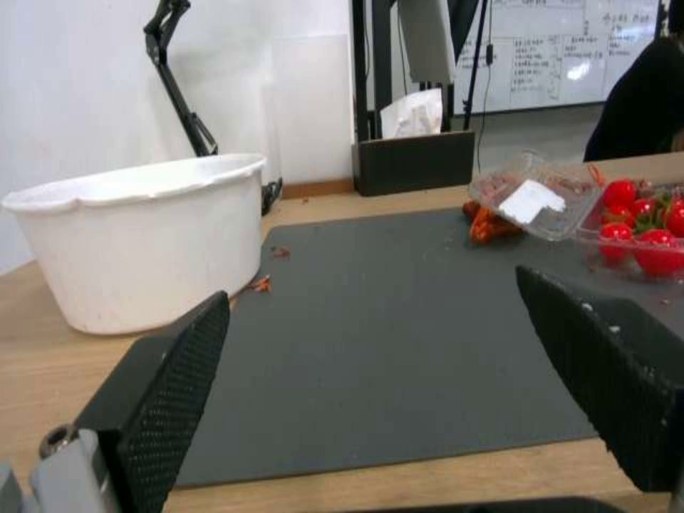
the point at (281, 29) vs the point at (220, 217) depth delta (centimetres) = 38.6
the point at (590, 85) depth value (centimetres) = 245.6
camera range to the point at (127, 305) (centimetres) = 27.4
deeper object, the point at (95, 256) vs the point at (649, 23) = point at (649, 23)
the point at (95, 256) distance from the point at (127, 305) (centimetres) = 3.7
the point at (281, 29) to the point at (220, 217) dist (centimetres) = 49.7
